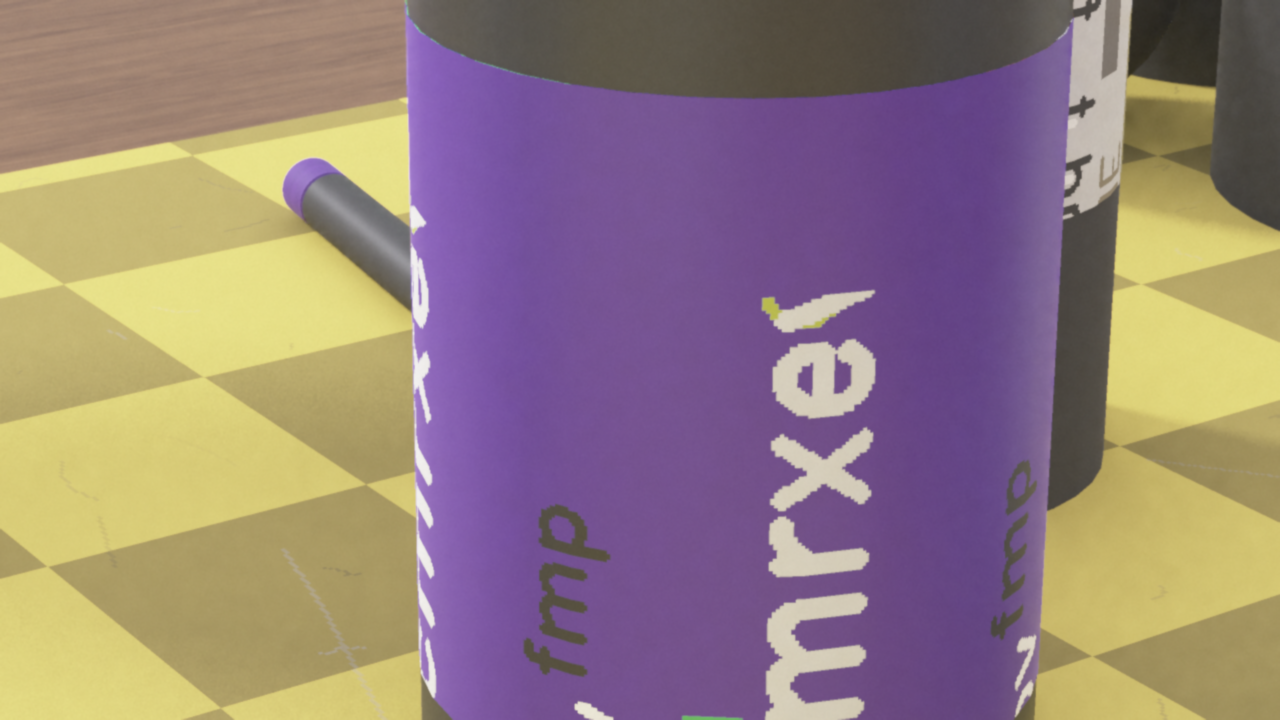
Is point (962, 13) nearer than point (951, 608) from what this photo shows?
Yes

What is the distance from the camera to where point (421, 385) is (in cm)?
34.1

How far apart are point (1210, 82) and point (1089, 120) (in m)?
0.199

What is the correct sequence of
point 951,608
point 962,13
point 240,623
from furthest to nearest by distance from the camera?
point 240,623
point 951,608
point 962,13

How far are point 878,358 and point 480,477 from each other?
0.043m

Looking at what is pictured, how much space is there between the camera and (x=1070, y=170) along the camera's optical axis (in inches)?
16.41

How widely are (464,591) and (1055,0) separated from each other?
8.4 cm

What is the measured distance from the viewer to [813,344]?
0.314 m

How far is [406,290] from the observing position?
492 millimetres

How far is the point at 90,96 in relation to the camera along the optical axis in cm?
292.1

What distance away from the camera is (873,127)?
1.011 ft

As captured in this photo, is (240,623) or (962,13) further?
(240,623)

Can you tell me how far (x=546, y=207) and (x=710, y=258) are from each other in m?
0.017

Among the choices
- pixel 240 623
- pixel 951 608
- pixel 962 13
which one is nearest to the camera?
pixel 962 13

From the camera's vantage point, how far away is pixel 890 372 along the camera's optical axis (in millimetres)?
318

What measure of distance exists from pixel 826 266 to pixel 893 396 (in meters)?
0.016

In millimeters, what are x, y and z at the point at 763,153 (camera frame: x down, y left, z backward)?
(-19, -11, -307)

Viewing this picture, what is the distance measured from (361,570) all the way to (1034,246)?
12.0 cm

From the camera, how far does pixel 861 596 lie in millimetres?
326

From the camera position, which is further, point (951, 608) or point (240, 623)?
point (240, 623)

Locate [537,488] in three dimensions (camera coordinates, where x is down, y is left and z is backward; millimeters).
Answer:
(13, 10, -326)

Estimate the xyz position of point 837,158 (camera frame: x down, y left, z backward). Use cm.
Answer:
(-1.9, -1.8, -30.8)

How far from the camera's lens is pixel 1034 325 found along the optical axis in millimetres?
332
